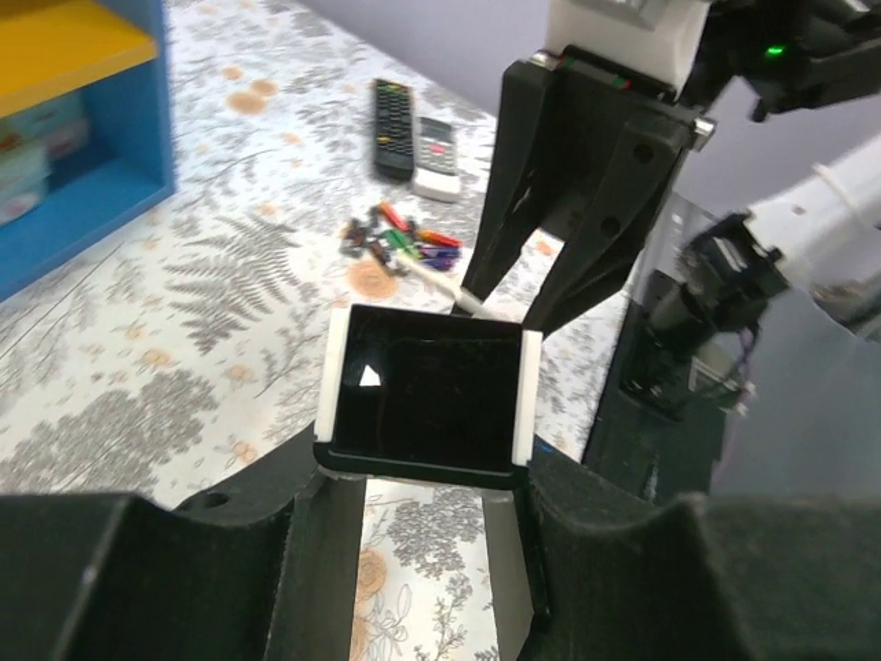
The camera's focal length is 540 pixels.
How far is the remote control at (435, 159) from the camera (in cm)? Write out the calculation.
Real span ≈ 4.7 cm
Endpoints: (416, 158), (456, 161)
Span in the image = √((456 - 416)² + (161 - 158)²) = 40 px
Distance from the camera = focal length × real span / span in the image = 540 × 4.7 / 40 = 63.5 cm
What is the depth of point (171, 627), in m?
0.04
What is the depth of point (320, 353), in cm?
43.3
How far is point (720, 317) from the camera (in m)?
0.49
